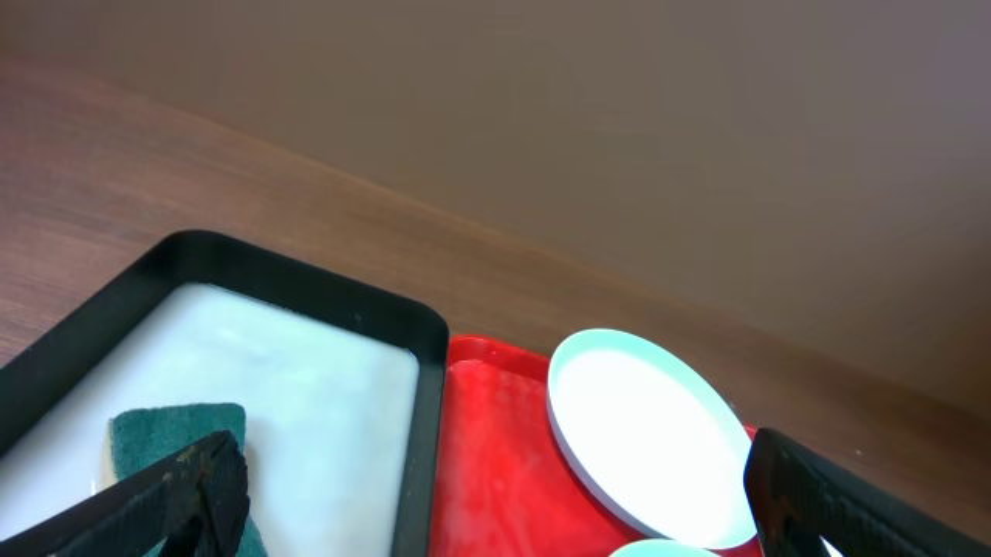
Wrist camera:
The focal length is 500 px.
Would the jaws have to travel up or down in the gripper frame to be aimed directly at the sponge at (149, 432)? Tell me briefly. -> Go down.
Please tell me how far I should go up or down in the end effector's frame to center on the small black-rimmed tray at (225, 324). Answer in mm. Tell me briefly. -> Shift 95 mm down.
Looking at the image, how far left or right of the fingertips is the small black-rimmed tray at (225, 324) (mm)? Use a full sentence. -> Laterally, the small black-rimmed tray at (225, 324) lies away from the gripper tips by 174 mm to the left.
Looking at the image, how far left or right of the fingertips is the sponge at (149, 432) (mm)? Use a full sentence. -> Laterally, the sponge at (149, 432) lies away from the gripper tips by 150 mm to the left.
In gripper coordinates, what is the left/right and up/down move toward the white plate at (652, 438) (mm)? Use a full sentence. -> It's 124 mm to the right and 218 mm down in the gripper's frame.
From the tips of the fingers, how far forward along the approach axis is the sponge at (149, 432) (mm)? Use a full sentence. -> In the pointing direction, the distance still to close between the jaws and the sponge at (149, 432) is 94 mm.
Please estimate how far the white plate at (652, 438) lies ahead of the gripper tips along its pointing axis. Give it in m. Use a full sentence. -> Ignoring sideways offset, the white plate at (652, 438) is ahead of the fingertips along the gripper's pointing direction by 0.233 m.
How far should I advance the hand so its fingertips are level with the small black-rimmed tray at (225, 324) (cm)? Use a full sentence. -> Measured along the approach axis, the fingertips are short of the small black-rimmed tray at (225, 324) by 20.4 cm.
